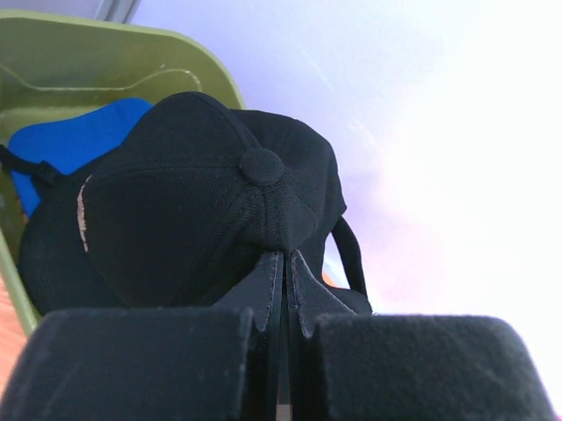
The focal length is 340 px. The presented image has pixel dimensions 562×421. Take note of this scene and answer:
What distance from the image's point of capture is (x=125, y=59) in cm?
39.4

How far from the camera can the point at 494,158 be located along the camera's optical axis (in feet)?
1.420

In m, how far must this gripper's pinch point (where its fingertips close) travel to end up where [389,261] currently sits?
0.533

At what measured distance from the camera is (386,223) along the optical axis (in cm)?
58.0

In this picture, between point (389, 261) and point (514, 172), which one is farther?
point (389, 261)

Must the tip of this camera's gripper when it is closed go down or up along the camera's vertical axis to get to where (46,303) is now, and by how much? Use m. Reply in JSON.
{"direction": "down", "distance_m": 0.051}

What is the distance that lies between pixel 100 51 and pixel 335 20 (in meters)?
0.267

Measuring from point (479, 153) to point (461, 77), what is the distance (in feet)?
0.344

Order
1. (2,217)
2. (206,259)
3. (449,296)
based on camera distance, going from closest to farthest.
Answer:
1. (206,259)
2. (2,217)
3. (449,296)

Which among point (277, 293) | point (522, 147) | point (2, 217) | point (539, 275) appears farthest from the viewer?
point (539, 275)

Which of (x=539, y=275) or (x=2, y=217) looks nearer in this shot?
(x=2, y=217)

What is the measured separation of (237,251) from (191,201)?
0.025m

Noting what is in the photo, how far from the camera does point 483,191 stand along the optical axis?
18.48 inches

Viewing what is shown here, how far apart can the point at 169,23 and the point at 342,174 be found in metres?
0.345

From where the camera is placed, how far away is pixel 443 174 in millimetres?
477

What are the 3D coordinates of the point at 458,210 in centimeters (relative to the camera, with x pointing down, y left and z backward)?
(-0.4, -25.6, -50.6)

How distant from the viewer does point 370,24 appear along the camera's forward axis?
1.284 ft

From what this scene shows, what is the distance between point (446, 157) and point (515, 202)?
0.368 ft

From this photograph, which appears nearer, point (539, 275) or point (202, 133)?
point (202, 133)

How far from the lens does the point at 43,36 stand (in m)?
0.316

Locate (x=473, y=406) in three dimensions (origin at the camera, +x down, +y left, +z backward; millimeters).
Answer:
(17, -16, -29)

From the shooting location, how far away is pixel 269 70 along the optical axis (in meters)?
0.484

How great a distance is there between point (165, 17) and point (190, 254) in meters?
0.498

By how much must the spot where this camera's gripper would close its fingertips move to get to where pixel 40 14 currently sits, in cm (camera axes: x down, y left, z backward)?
(-19.5, 21.7, -15.1)

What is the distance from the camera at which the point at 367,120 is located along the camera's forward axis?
47.1 centimetres

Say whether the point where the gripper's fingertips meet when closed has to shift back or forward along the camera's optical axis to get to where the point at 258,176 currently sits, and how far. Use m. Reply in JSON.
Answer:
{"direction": "back", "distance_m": 0.025}

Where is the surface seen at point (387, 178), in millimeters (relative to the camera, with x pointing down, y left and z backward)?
(-53, -154, -520)
